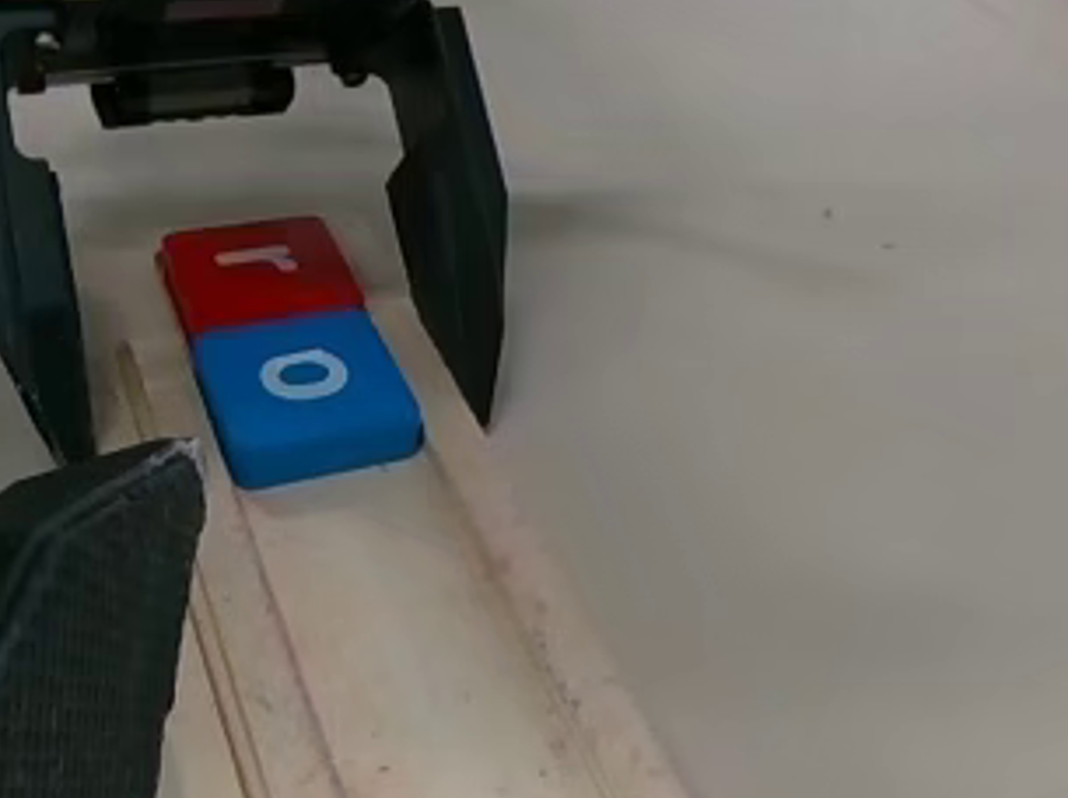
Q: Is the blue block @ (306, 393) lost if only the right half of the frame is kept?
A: yes
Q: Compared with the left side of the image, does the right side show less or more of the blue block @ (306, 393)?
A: less
